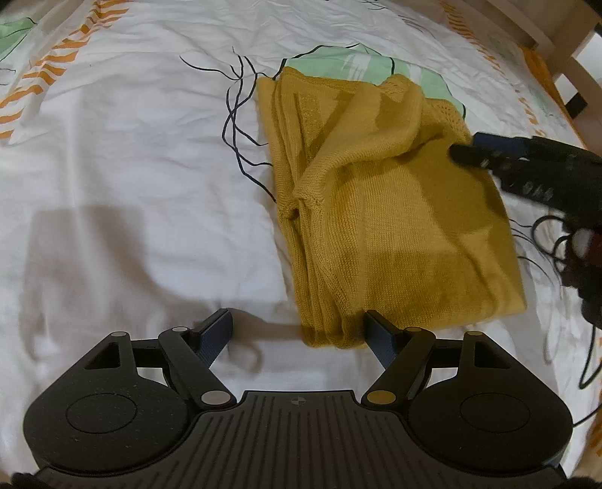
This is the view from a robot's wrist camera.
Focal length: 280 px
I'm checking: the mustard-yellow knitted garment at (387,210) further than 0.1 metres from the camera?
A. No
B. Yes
B
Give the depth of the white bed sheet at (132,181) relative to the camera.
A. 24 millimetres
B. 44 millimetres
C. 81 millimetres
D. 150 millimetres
D
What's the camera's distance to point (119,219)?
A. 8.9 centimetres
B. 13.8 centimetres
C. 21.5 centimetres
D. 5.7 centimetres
B
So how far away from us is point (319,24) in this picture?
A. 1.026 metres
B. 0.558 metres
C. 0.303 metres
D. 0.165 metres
C
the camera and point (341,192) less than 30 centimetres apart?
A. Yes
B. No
A
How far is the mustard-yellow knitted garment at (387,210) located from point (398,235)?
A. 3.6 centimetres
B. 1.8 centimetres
B
